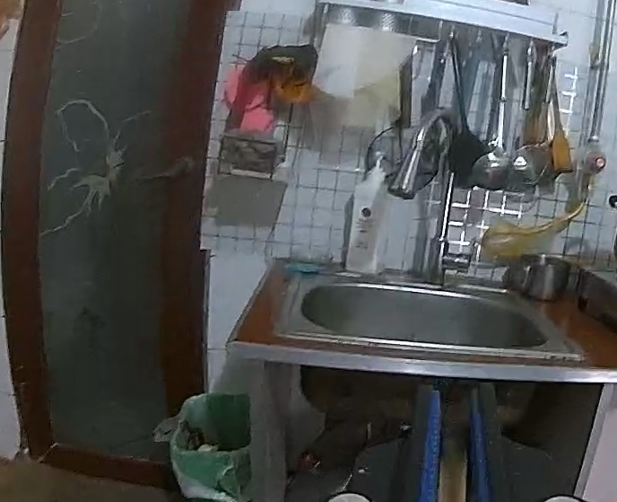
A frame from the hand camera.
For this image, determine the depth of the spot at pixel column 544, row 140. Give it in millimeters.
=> 1213 millimeters
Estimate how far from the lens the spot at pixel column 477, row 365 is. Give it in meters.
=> 0.791 meters
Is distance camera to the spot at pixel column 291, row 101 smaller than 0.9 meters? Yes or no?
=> No
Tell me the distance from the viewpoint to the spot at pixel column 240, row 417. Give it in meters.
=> 1.337 meters
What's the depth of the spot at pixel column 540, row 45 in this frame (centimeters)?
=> 118.5 centimeters
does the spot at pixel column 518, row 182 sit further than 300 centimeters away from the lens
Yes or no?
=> No
